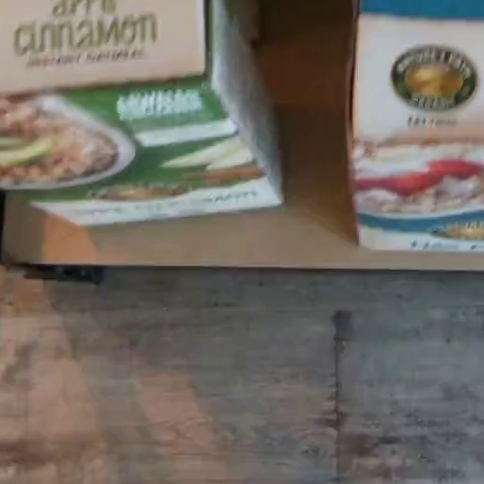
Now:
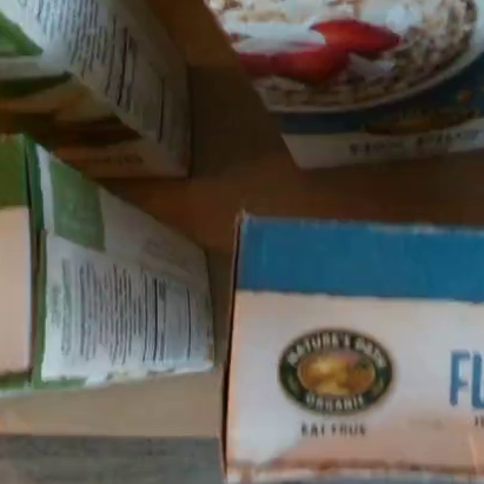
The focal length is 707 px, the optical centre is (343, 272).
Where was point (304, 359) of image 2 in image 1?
[409, 69]
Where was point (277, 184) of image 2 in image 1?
[336, 48]
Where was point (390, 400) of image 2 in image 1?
[474, 101]
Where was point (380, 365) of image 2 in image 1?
[467, 75]
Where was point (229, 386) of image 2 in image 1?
[354, 87]
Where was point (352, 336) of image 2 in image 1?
[447, 51]
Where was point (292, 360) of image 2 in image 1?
[401, 69]
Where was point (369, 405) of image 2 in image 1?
[458, 105]
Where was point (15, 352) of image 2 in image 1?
[194, 61]
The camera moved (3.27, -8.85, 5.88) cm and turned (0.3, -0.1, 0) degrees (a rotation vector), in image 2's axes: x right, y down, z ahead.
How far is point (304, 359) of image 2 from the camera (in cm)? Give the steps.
Same point in image 1: (409, 69)
Lens distortion: small
Without the rotation = (409, 69) rotated by (-0.3, 0.1, 0) degrees = (410, 73)
Shift in y = 73 − 359 = -286 px
Pixels from centre = 73 − 272 = -199 px
Depth = (focal length × move down − pixels from centre × move ahead) ÷ shift = (707 × (-8.85) − (-199) × 5.88) ÷ (-286) = (-6256.95 − (-1170.12)) ÷ (-286) = -5086.83 ÷ (-286) = 17.8 cm
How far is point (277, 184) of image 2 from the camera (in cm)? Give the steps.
Same point in image 1: (336, 48)
Lens distortion: small
Without the rotation = (336, 48) rotated by (-0.3, 0.1, 0) degrees = (337, 52)
Shift in y = 52 − 184 = -132 px
Pixels from centre = 52 − 272 = -220 px
Depth = (focal length × move down − pixels from centre × move ahead) ÷ shift = (707 × (-8.85) − (-220) × 5.88) ÷ (-132) = (-6256.95 − (-1293.6)) ÷ (-132) = -4963.35 ÷ (-132) = 37.6 cm
